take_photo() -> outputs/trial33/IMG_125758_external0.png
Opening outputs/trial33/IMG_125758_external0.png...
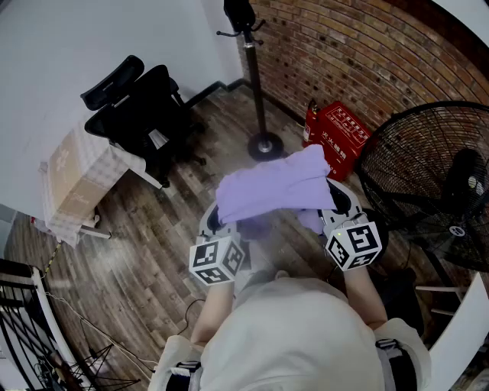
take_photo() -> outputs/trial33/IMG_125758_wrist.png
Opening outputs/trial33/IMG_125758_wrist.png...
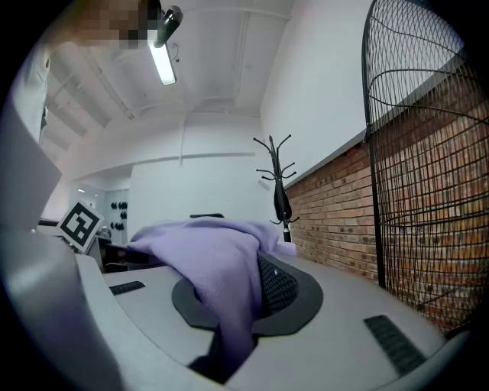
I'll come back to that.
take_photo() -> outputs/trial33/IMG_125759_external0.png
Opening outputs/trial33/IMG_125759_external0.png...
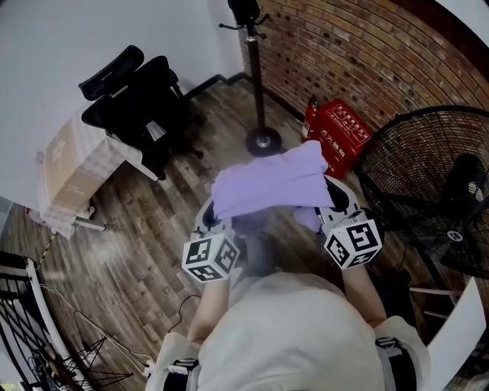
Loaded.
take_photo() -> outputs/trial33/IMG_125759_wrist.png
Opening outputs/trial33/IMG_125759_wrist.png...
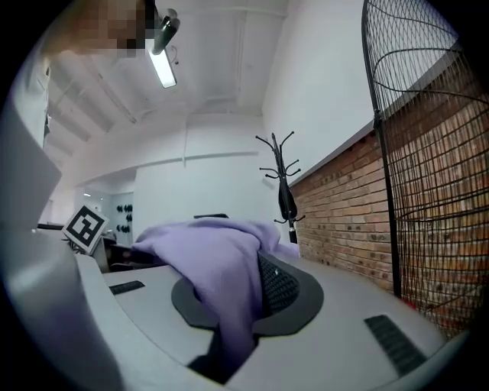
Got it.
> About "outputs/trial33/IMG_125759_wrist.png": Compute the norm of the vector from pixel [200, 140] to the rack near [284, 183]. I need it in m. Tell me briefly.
Roughly 1.68 m in a straight line.
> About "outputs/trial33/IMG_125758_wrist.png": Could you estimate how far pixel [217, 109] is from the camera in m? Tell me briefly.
Approximately 1.91 m.
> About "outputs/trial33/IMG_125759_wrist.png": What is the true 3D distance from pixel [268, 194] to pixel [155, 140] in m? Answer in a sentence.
I'd say 2.29 m.
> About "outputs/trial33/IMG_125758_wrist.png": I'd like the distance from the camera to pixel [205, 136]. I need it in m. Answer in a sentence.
Pixel [205, 136] sits about 1.80 m away.
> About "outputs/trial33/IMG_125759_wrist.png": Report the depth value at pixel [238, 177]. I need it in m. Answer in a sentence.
Its depth is about 1.74 m.
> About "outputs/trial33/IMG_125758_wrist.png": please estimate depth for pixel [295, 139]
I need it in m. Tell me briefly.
1.02 m.
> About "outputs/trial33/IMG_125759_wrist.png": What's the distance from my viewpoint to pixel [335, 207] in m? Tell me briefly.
Approximately 0.78 m.
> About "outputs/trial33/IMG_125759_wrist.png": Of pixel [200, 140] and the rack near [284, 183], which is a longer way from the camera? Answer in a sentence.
The more distant is pixel [200, 140].
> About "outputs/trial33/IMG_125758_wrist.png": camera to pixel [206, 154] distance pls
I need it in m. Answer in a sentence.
That's 1.75 m.
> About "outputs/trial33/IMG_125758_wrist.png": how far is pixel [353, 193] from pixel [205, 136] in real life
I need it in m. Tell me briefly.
Approximately 2.10 m.
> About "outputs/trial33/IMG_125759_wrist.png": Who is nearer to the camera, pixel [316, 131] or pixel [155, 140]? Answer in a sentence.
The nearer one is pixel [316, 131].
